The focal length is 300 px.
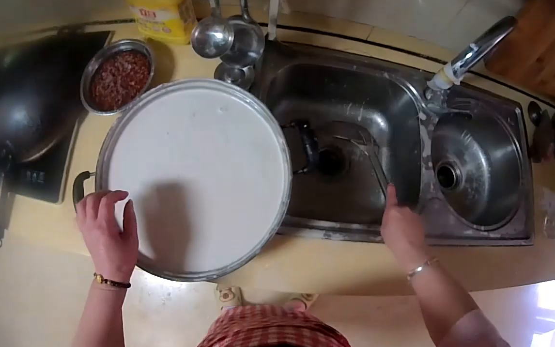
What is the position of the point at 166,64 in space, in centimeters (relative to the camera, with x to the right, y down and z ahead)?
(-25.5, -24.6, 61.6)

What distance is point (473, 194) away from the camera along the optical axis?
0.773 meters

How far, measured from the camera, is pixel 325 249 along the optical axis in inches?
21.36

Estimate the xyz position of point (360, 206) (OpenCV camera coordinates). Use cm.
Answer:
(24.1, 9.6, 84.3)

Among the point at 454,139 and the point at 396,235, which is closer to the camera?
the point at 396,235

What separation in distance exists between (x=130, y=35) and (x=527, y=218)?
1145 millimetres

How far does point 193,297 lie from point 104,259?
1.021 meters

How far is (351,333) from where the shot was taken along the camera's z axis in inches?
49.23

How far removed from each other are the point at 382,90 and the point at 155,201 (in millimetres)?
592

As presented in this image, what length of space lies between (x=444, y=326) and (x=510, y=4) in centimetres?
61.0

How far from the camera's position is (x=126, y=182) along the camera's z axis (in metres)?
0.475

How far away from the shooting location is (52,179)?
53.0 centimetres

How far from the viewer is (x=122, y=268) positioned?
0.334 metres

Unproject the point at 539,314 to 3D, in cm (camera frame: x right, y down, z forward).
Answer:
(256.4, 141.5, 183.9)

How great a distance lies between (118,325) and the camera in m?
0.321

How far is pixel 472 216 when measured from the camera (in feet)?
2.413

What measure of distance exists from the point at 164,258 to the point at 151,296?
3.313 feet

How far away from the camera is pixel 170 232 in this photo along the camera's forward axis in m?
0.466

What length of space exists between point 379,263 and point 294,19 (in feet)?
1.811
